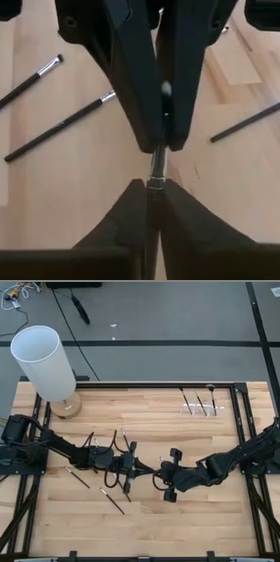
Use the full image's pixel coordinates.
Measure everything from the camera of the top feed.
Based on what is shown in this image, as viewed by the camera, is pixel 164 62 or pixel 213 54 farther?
pixel 213 54

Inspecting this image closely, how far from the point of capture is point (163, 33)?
94mm

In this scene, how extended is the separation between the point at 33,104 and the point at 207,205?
0.184 metres

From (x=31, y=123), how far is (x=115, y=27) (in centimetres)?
19.4

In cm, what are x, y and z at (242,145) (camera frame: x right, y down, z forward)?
(9.7, 0.5, 27.1)

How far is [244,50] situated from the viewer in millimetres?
349

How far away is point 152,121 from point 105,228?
3.3cm

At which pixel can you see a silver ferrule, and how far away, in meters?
[157,163], 0.096 meters

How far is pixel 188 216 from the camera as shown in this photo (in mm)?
75

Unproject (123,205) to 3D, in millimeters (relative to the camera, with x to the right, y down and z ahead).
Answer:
(-5, 19, 79)

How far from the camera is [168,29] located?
0.090m

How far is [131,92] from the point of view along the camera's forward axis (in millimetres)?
82

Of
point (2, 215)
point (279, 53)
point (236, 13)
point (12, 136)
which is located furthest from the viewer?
point (236, 13)

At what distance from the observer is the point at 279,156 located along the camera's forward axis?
27.0cm

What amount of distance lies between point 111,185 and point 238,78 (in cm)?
19.4

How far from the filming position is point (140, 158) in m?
0.246

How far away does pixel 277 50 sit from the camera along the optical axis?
358mm

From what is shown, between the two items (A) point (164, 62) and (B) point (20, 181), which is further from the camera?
(B) point (20, 181)
